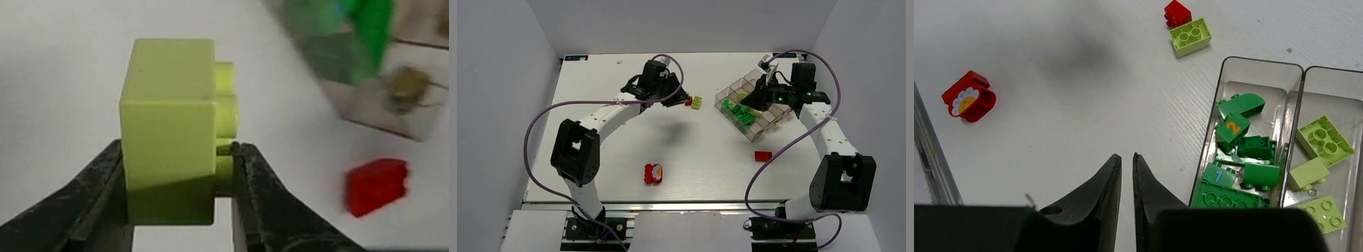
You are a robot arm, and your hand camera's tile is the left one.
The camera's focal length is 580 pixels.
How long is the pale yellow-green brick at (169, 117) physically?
0.043 m or so.
